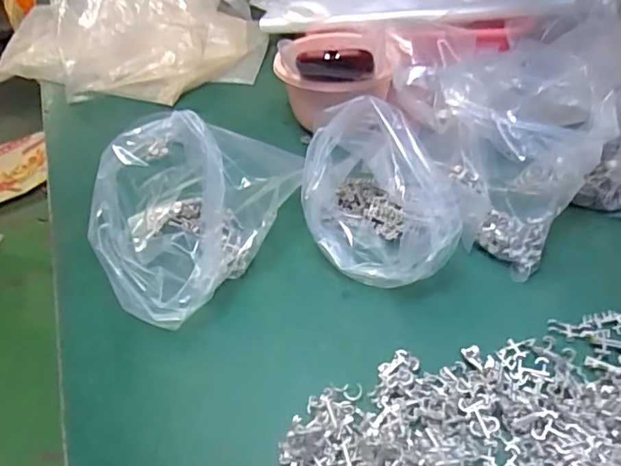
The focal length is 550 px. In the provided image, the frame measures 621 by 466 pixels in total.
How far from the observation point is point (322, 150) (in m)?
0.47

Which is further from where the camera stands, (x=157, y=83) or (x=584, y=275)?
(x=157, y=83)

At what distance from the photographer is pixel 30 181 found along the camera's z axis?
185.2cm

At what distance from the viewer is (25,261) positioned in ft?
5.19

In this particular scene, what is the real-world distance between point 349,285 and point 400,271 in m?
0.05

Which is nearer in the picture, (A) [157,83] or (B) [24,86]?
(A) [157,83]

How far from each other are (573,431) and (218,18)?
80.6cm

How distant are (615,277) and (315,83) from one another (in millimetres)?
356

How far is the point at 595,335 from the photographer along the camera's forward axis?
429 mm

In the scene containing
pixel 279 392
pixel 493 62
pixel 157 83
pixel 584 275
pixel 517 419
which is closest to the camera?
pixel 517 419

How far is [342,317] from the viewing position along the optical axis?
46.4 centimetres

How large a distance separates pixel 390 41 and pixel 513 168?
0.25m

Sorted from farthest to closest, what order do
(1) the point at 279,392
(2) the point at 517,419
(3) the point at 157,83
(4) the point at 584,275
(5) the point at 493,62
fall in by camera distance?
1. (3) the point at 157,83
2. (5) the point at 493,62
3. (4) the point at 584,275
4. (1) the point at 279,392
5. (2) the point at 517,419

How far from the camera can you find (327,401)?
39.6 centimetres

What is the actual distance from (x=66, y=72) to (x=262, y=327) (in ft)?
1.87

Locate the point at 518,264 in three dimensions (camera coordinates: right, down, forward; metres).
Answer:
(0.185, 0.028, 0.485)

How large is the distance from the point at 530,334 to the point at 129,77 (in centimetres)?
65.7

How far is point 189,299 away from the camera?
1.444ft

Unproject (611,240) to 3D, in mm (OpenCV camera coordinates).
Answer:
(280, 7, 508)

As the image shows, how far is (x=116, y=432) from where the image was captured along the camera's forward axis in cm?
39.5

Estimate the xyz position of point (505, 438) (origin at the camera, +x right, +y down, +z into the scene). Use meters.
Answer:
(0.132, 0.139, 0.369)

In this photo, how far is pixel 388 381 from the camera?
1.299 ft

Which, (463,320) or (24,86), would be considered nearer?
(463,320)
